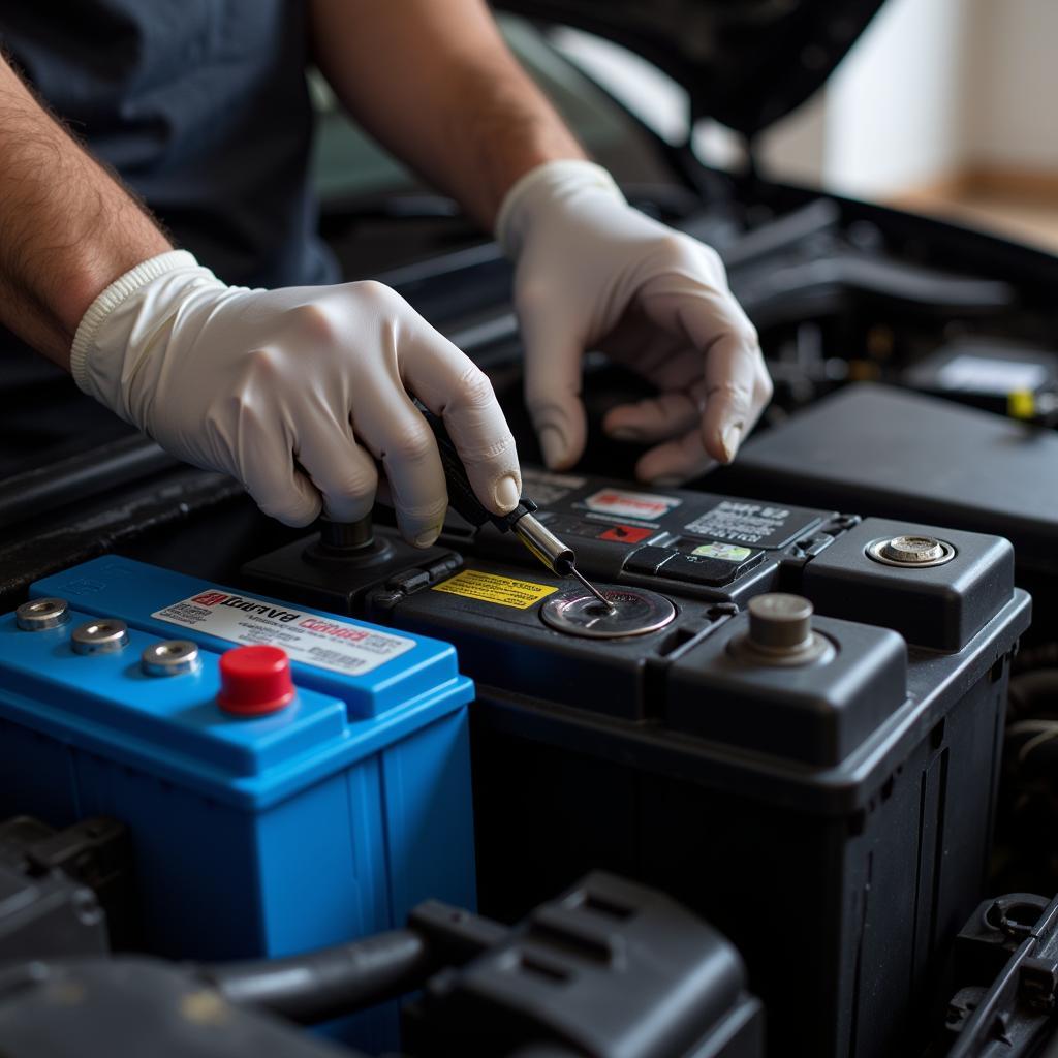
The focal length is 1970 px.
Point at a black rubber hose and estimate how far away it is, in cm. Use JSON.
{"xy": [325, 976], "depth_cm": 57.5}
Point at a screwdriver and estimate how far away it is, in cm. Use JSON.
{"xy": [503, 522], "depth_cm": 74.6}
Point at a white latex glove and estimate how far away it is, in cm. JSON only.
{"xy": [297, 391], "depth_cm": 71.3}
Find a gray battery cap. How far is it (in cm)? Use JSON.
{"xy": [604, 620], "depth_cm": 68.5}
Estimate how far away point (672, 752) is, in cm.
64.2
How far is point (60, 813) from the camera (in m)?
0.667
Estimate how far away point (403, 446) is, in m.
0.724
